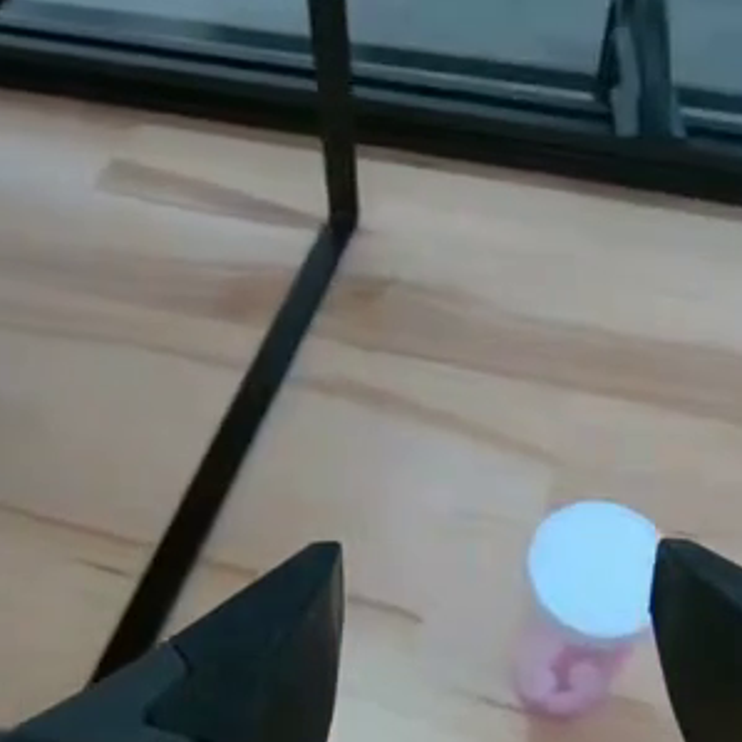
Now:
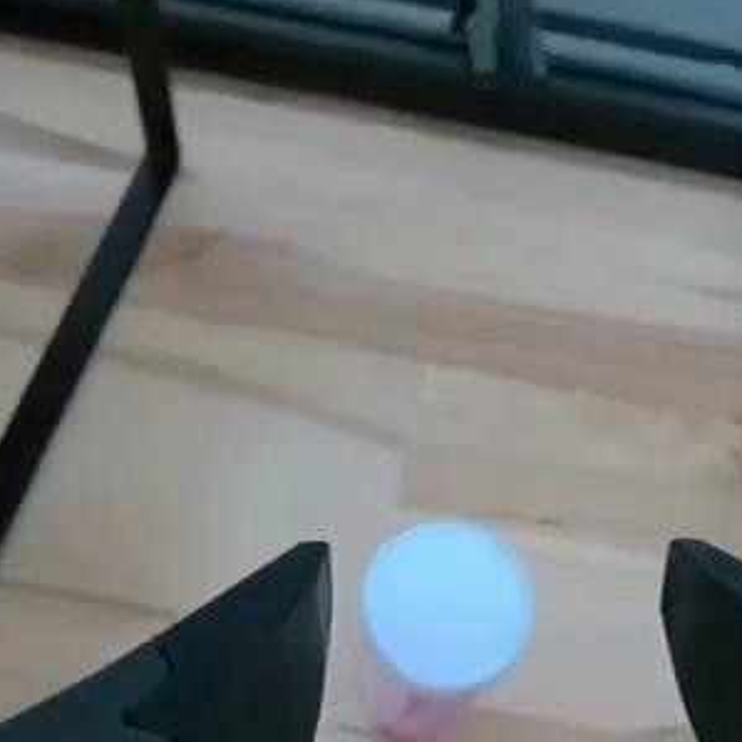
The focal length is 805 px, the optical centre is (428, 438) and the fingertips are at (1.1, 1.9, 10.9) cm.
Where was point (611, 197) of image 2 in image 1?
out of view
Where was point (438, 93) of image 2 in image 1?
[588, 159]
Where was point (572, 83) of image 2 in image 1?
[709, 143]
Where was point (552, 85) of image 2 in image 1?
[690, 146]
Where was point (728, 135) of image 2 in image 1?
out of view
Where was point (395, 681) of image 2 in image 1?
[547, 663]
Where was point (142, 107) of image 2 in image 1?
[329, 177]
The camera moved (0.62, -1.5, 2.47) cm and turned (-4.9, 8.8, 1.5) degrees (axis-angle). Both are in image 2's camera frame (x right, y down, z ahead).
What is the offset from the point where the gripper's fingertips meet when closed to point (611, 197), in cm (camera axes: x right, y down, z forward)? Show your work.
In image 1: out of view, so can't triangulate
Depth ≈ 25.5 cm
Right of the camera = (x - centre x) × depth / focal length = (611 - 428) × 25.5 / 805 = 5.8 cm
Down from the camera = (y - centre y) × depth / focal length = (197 - 438) × 25.5 / 805 = -7.6 cm
From the fingertips = (right, down, depth) - fingertips = (5.8, -7.6, 25.5) - (1.1, 1.9, 10.9) = (4.7, -9.5, 14.6) cm
Between the fingers? no
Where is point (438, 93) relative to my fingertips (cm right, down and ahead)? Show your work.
In image 1: (588, 159)
Lens distortion: small, but the shift is too small to rely on once the turn is undone
Depth ≈ 25.9 cm
Right of the camera = (x - centre x) × depth / focal length = (438 - 428) × 25.9 / 805 = 0.3 cm
Down from the camera = (y - centre y) × depth / focal length = (93 - 438) × 25.9 / 805 = -11.1 cm
From the fingertips = (right, down, depth) - fingertips = (0.3, -11.1, 25.9) - (1.1, 1.9, 10.9) = (-0.8, -13.0, 15.0) cm
Between the fingers? no
